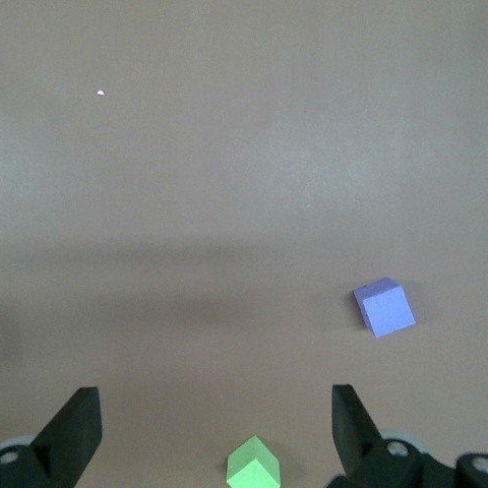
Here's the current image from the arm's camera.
Input: If the image were rotated 180 degrees, which side of the purple cube @ x=383, y=307 would the green cube @ x=252, y=466 be on, right or left?
Output: Right.
Input: To keep a tool well away from the green cube @ x=252, y=466, on which side of the purple cube @ x=383, y=307 should it wait, left or right in the image?
Output: Right.
Input: Using top-left origin pixel coordinates, which of the green cube @ x=252, y=466 or the purple cube @ x=383, y=307 has the maximum vertical coordinate?
Output: The green cube.
